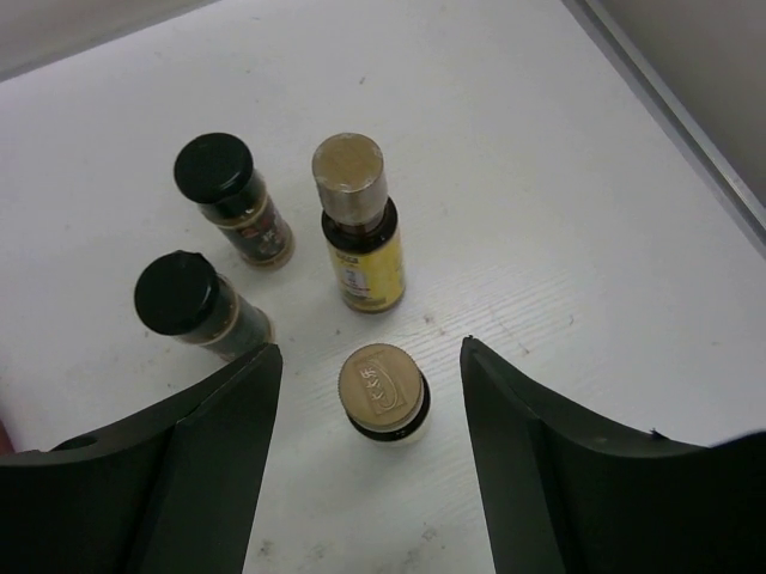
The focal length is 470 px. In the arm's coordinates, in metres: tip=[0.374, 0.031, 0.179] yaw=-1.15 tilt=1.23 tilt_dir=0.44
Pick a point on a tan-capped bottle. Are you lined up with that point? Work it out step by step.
Tan-capped bottle: pixel (383, 390)
Going straight down, the gripper lands at: (372, 358)
Error right in the image ≈ 0.004 m
Error up in the image ≈ -0.011 m
Image right, in the arm's axes = (cos(yaw), sin(yaw)) = (cos(-1.15), sin(-1.15)) = (0.408, -0.913)
Image up, in the arm's axes = (-sin(yaw), cos(yaw)) = (0.913, 0.408)
Move = error right · image right + error up · image up = 0.004 · (0.408, -0.913) + (-0.011) · (0.913, 0.408) = (-0.008, -0.008) m
Target = tip + move = (0.374, 0.031) + (-0.008, -0.008) = (0.366, 0.023) m
Distance to move = √((-0.008)² + (-0.008)²) = 0.011 m
Lined up (within 0.02 m)? 0.011 < 0.02, so yes
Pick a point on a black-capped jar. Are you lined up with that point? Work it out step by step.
Black-capped jar: pixel (180, 294)
Going straight down, the gripper lands at: (372, 358)
Error right in the image ≈ -0.094 m
Error up in the image ≈ 0.041 m
Image right, in the arm's axes = (cos(yaw), sin(yaw)) = (cos(-1.15), sin(-1.15)) = (0.408, -0.913)
Image up, in the arm's axes = (-sin(yaw), cos(yaw)) = (0.913, 0.408)
Move = error right · image right + error up · image up = -0.094 · (0.408, -0.913) + 0.041 · (0.913, 0.408) = (-0.001, 0.103) m
Target = tip + move = (0.374, 0.031) + (-0.001, 0.103) = (0.373, 0.134) m
Distance to move = √((-0.001)² + 0.103²) = 0.103 m
Lined up (within 0.02 m)? 0.103 ≥ 0.02, so no
